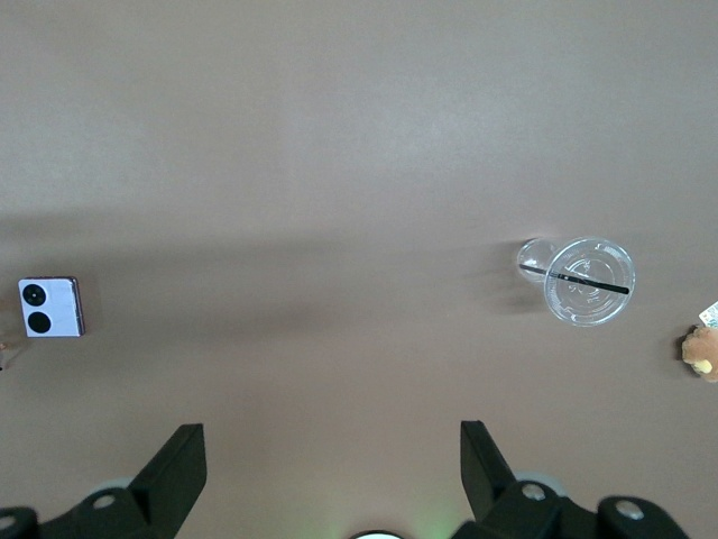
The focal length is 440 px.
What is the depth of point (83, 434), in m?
0.659
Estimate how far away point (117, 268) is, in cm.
60.5
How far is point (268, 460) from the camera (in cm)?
66.7
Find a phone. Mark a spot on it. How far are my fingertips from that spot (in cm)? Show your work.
Where the fingertips would meet: at (333, 429), depth ≈ 16.4 cm
Phone: at (53, 308), depth ≈ 59.9 cm
Forward = object depth − fingertip depth = 59.9 − 16.4 = 43.5 cm
Right of the fingertips ≈ -41.9 cm
Down from the fingertips ≈ -0.8 cm
Straight-line distance = √(forward² + right² + down²) = √(43.5² + (-41.9)² + (-0.8)²) = 60.4 cm
